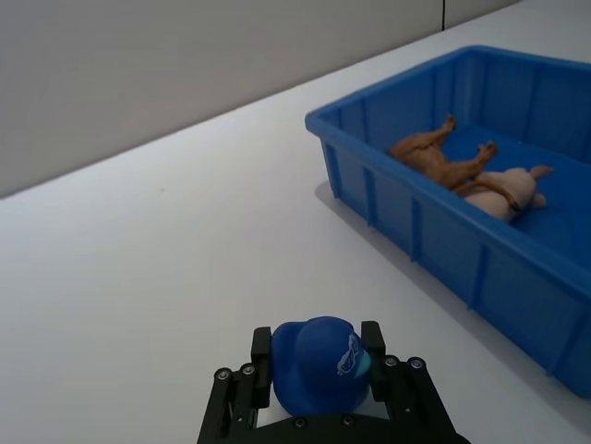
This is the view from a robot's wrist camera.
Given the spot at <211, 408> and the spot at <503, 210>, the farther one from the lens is the spot at <503, 210>.
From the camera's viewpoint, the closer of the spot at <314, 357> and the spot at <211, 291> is the spot at <314, 357>.
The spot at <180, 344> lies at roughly 220 millimeters from the camera.
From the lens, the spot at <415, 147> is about 261 millimeters away.
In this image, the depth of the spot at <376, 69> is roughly 510 millimeters.
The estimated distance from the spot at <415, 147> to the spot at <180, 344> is 205 millimeters.
